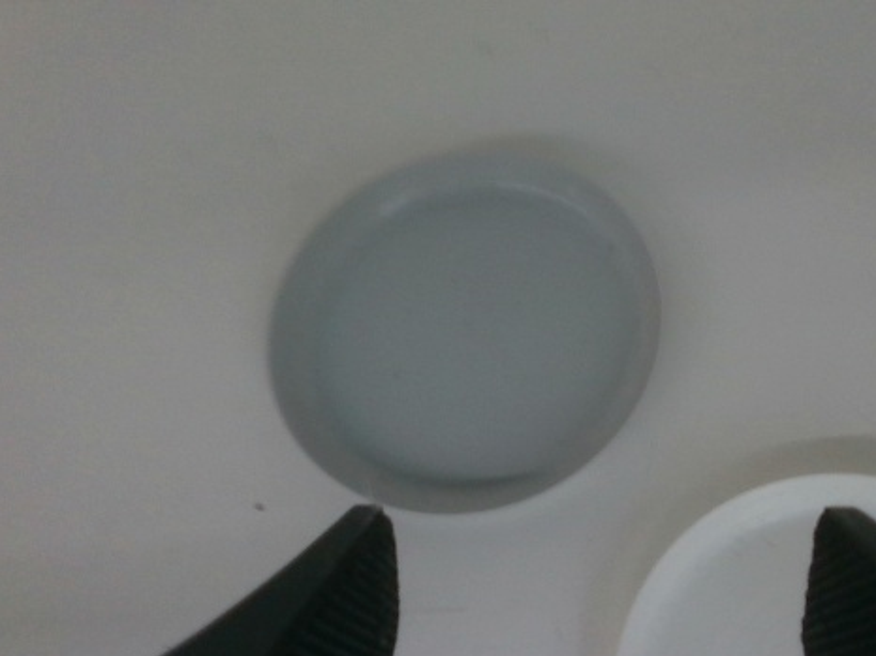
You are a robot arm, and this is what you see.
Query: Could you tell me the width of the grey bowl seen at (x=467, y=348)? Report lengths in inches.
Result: roughly 7.6 in
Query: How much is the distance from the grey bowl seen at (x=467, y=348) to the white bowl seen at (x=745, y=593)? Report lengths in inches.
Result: roughly 6.7 in
